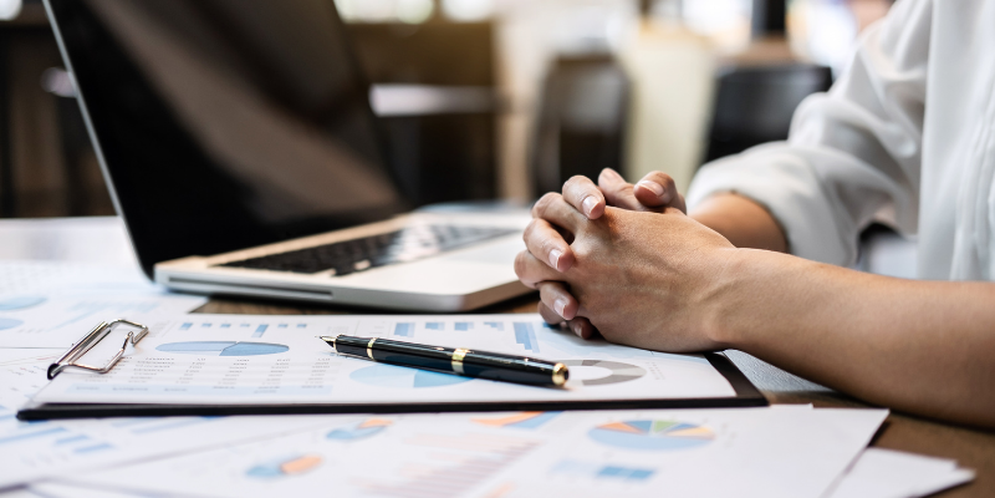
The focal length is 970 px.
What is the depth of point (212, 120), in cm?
71.5
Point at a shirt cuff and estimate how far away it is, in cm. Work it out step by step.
Location: (782, 199)
Opposite edges: (719, 159), (856, 247)
Size in pixels = sqrt((856 - 719)^2 + (247 - 159)^2) = 163 px
Actual size: about 11.9 cm
Depth = focal length * actual size / size in pixels = 970 * 11.9 / 163 = 70.8 cm
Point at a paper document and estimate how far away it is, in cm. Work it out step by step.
Location: (348, 380)
Opposite edges: (60, 375), (726, 380)
Size in pixels = sqrt((726 - 60)^2 + (380 - 375)^2) = 666 px
Actual size: about 30.6 cm
Depth = focal length * actual size / size in pixels = 970 * 30.6 / 666 = 44.6 cm
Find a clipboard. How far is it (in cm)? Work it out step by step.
Location: (366, 407)
Opposite edges: (24, 407), (764, 401)
Size in pixels = sqrt((764 - 24)^2 + (407 - 401)^2) = 740 px
Actual size: about 30.6 cm
Depth = focal length * actual size / size in pixels = 970 * 30.6 / 740 = 40.1 cm
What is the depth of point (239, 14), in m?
0.770
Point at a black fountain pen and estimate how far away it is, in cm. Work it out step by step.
Location: (453, 360)
Opposite edges: (321, 338), (567, 377)
Size in pixels = sqrt((567 - 321)^2 + (377 - 338)^2) = 249 px
Actual size: about 11.1 cm
Depth = focal length * actual size / size in pixels = 970 * 11.1 / 249 = 43.2 cm
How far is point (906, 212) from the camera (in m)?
0.807
